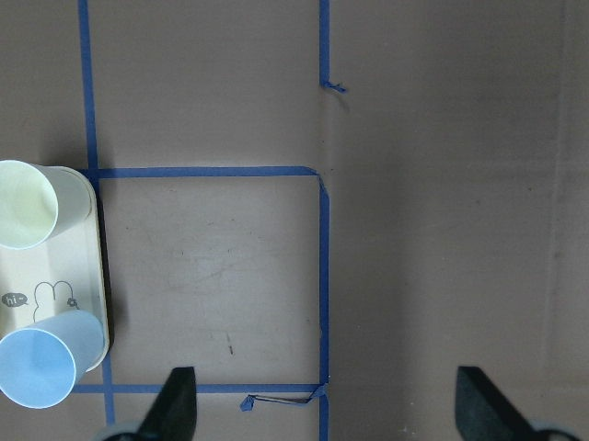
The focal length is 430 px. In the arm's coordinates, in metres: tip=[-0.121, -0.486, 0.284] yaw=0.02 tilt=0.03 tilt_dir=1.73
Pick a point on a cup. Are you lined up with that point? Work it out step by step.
Cup: at (46, 356)
Going straight down, the gripper lands at: (312, 254)
Gap right in the image ~ -0.280 m
Gap up in the image ~ -0.097 m
Image right, in the arm's axes = (cos(yaw), sin(yaw)) = (cos(0.02), sin(0.02)) = (1.000, 0.020)
Image up, in the arm's axes = (-sin(yaw), cos(yaw)) = (-0.020, 1.000)
Move = gap right * image right + gap up * image up = -0.280 * (1.000, 0.020) + (-0.097) * (-0.020, 1.000) = (-0.278, -0.103) m
Target = tip + move = (-0.121, -0.486) + (-0.278, -0.103) = (-0.399, -0.589) m
Distance to move = sqrt((-0.278)**2 + (-0.103)**2) = 0.296 m
Lined up (within 0.02 m)? 0.296 >= 0.02, so no
